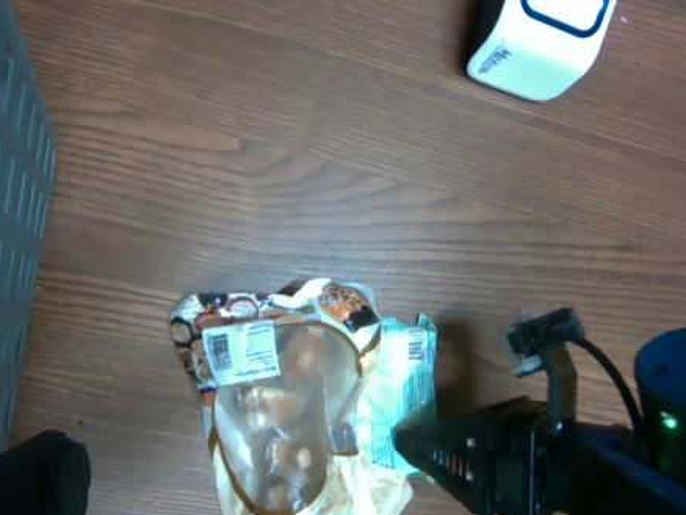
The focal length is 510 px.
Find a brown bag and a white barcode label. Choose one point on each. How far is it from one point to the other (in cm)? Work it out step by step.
Brown bag: at (282, 423), depth ≈ 37.2 cm
White barcode label: at (240, 352), depth ≈ 34.0 cm
Gap in the image plane ≈ 6.2 cm
Depth gap = 37.2 - 34.0 = 3.2 cm
Total distance = √(gap in the image plane² + depth gap²) = √(6.2² + 3.2²) = 7.0 cm
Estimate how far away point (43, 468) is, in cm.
8.5
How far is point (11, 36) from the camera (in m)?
0.196
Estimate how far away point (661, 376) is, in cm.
23.8
